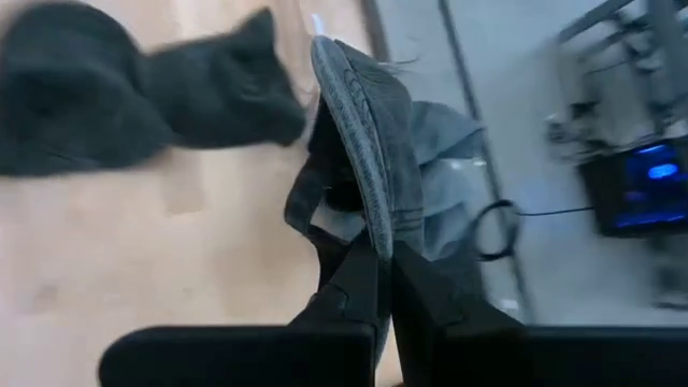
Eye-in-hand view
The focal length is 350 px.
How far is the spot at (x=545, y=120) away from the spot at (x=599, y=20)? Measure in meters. Around 0.720 m.
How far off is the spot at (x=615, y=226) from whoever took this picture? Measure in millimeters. Somewhere near 2099 mm.
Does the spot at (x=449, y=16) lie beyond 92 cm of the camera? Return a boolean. true
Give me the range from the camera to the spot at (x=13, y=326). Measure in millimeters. The spot at (x=13, y=326) sits about 335 mm away.
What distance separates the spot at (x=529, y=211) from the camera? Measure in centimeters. Estimated at 195.4 cm.
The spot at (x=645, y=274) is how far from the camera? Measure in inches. It's about 88.5 in away.
